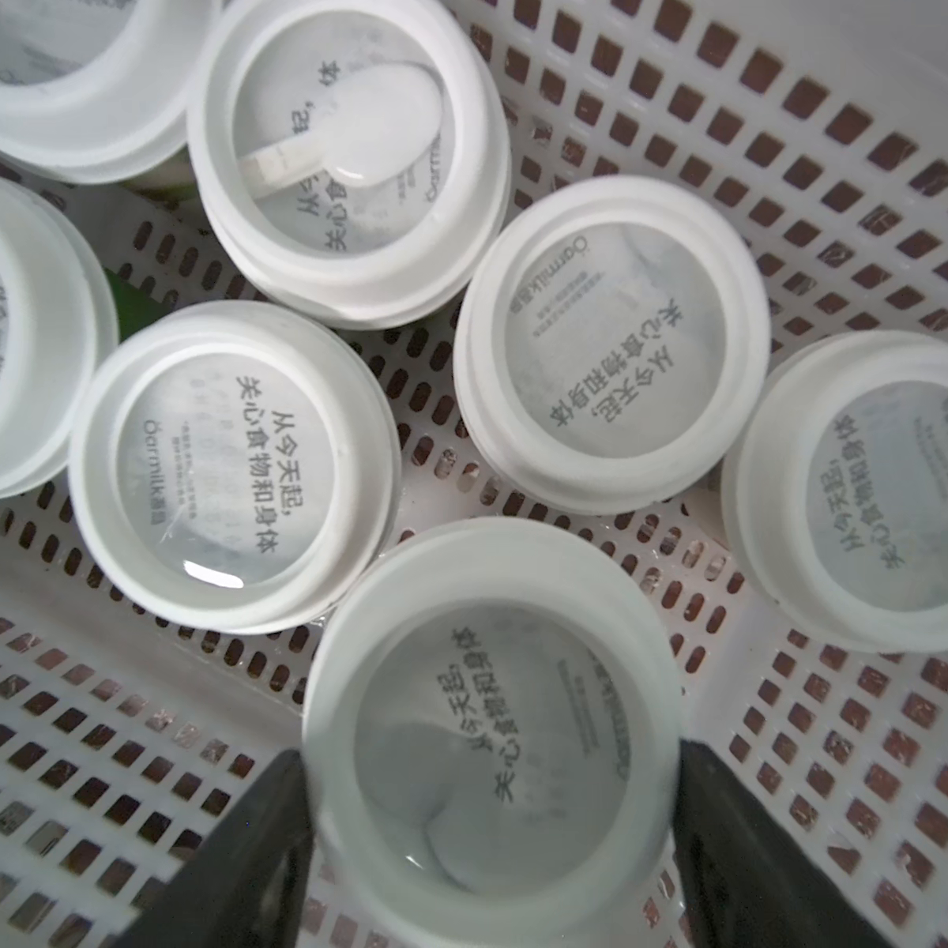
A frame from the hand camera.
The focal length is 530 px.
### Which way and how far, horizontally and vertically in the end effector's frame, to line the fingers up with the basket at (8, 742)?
left: 5.6 inches, down: 1.9 inches

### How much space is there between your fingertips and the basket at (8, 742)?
approximately 6.2 inches

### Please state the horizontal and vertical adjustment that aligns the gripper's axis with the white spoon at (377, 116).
left: 1.1 inches, up: 3.9 inches

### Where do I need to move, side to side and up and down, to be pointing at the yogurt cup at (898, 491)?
right: 3.5 inches, up: 1.1 inches

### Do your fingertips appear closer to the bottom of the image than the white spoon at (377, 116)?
yes

